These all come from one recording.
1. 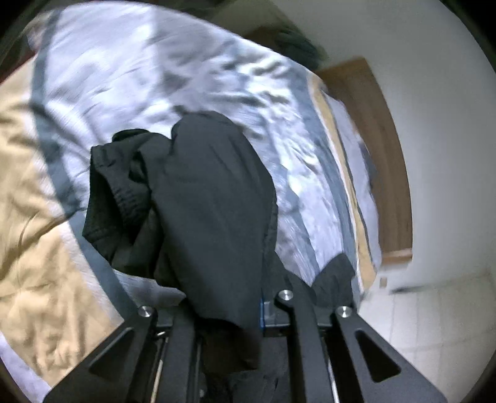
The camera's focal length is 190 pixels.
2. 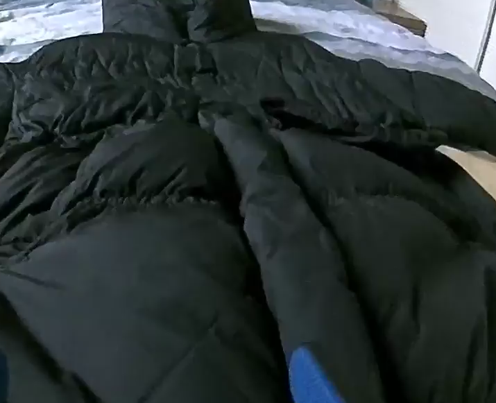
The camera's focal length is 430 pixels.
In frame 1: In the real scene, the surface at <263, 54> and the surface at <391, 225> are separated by 1.70 m, point to point.
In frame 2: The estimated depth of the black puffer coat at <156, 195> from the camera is 0.30 m.
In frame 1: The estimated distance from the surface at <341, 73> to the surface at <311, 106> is 0.95 m.
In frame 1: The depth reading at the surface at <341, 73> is 1.13 m.
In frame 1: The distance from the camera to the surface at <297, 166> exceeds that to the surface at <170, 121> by 0.26 m.
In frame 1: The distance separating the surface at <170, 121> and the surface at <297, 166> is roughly 0.35 m.
